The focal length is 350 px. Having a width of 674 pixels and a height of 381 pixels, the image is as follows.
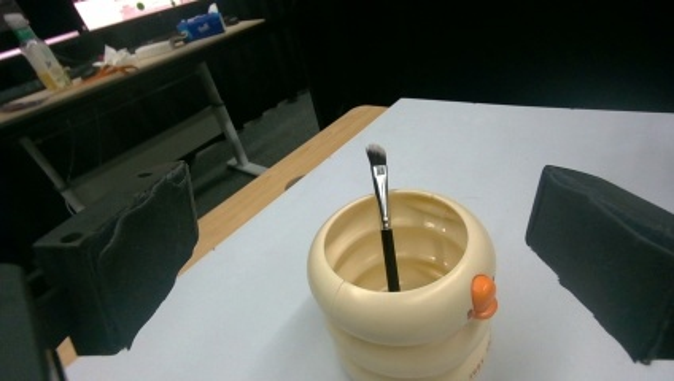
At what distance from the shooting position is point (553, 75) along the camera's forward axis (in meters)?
0.703

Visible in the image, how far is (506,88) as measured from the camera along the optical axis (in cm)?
80.0

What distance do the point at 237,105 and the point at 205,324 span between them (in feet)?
7.299

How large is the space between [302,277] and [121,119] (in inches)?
62.27

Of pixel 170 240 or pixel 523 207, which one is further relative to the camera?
pixel 523 207

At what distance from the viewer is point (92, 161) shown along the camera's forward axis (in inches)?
57.55

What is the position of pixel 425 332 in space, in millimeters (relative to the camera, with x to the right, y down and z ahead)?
(42, 67, 160)

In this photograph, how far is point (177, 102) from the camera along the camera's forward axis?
1700 mm

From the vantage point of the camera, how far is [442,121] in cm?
50.1

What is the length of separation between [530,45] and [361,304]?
76.8 centimetres

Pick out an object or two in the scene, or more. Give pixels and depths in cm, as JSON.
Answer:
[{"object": "brush", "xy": [383, 213], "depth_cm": 21.2}, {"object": "cup", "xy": [402, 294], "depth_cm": 15.9}]

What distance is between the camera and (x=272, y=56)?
2.456m

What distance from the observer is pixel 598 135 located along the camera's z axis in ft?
1.281

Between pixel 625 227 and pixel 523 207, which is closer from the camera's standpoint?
pixel 625 227

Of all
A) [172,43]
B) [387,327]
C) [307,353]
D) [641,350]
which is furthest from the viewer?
[172,43]

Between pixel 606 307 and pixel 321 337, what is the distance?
219 millimetres

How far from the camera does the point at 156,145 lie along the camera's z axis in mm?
1598

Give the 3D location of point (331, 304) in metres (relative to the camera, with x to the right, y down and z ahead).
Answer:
(-0.002, 0.057, 0.173)
